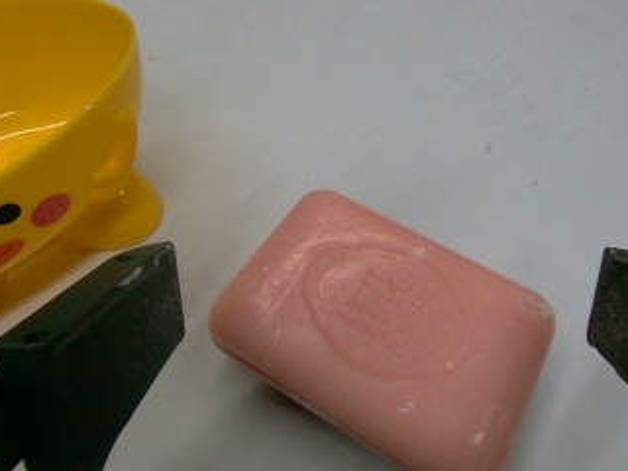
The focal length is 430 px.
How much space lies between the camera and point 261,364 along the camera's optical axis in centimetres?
10.3

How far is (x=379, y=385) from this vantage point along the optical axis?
9.3 cm

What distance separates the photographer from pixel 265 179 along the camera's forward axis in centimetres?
16.0

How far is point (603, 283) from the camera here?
80 mm

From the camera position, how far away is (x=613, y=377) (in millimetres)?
117

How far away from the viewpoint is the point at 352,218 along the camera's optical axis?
4.53 inches

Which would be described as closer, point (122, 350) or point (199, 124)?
point (122, 350)

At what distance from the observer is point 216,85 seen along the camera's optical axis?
0.188 m

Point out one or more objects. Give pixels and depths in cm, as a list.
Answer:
- yellow duck-faced soap dish (14, 126): 14.0 cm

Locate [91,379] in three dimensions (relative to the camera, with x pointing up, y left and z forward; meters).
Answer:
(-0.021, 0.033, 0.065)

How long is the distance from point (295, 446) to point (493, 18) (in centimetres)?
21.2

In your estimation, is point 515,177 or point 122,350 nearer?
point 122,350

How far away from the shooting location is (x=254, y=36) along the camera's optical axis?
0.205 m

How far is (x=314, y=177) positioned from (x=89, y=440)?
0.113 m

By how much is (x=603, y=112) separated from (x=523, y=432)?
0.138 meters

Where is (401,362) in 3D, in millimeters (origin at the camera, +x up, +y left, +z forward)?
(-29, -20, 95)

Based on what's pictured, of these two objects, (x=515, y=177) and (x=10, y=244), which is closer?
(x=10, y=244)

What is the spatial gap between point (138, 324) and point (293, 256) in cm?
4.3
